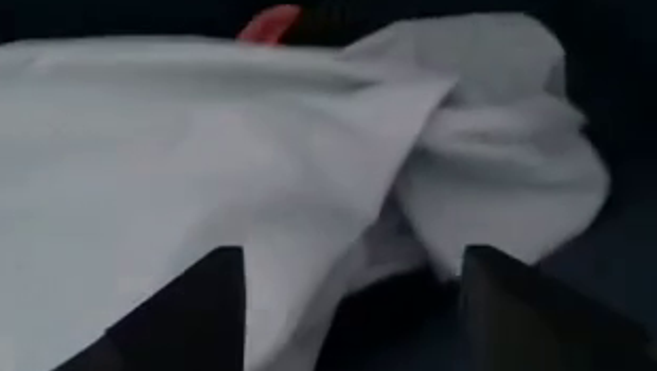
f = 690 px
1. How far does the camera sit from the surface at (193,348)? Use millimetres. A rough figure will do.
Roughly 71mm.
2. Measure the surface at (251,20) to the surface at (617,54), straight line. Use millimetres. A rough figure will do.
Roughly 252mm.
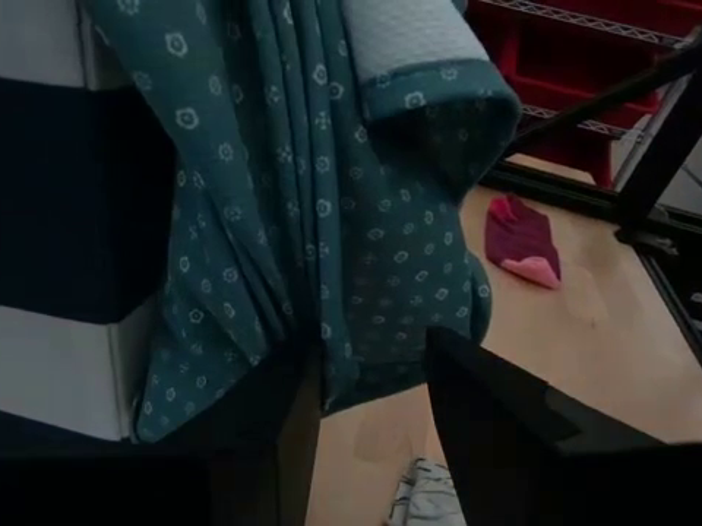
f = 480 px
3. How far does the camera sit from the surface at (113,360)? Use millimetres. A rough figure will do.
Roughly 130mm.
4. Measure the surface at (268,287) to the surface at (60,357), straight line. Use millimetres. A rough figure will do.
Roughly 76mm.
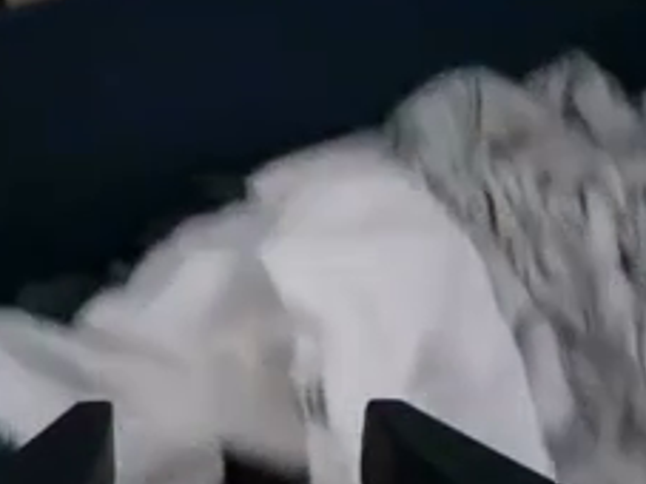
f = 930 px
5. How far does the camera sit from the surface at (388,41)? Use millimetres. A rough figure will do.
Roughly 356mm.
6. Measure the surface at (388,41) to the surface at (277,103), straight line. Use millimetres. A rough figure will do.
Roughly 47mm.
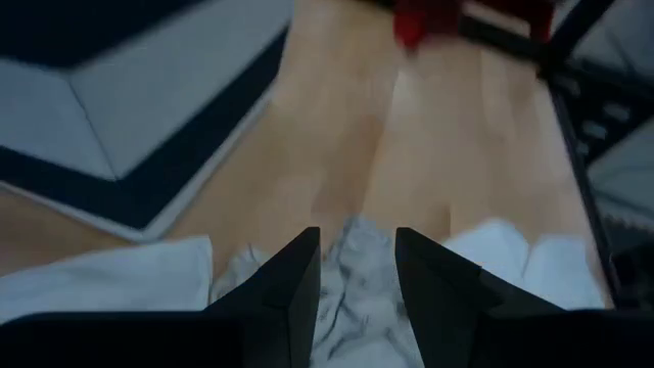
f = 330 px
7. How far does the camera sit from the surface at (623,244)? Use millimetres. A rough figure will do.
Roughly 311mm.
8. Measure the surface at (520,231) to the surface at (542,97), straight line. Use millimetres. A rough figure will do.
Roughly 296mm.
